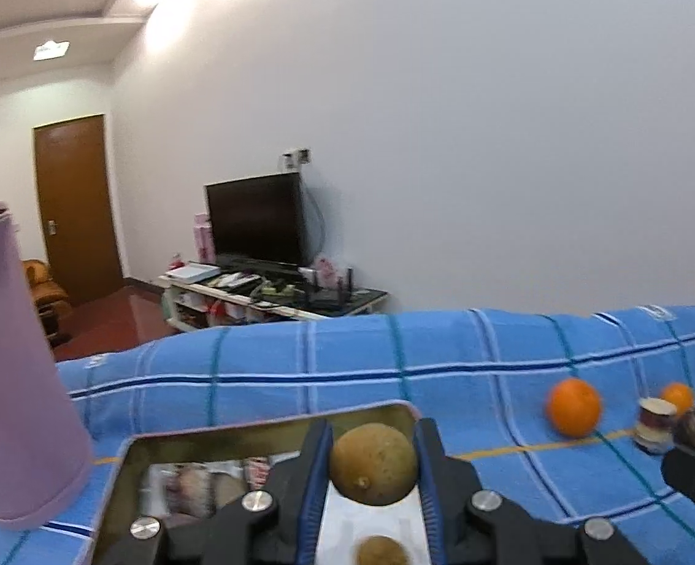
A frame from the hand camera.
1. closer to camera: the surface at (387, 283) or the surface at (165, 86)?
The surface at (387, 283).
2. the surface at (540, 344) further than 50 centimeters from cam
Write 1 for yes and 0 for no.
0
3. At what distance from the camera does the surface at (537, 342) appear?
30.5 centimeters.
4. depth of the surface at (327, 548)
17.6 centimeters.
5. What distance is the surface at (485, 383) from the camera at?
28.7 centimeters.
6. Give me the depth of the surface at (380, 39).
134.1 centimeters.
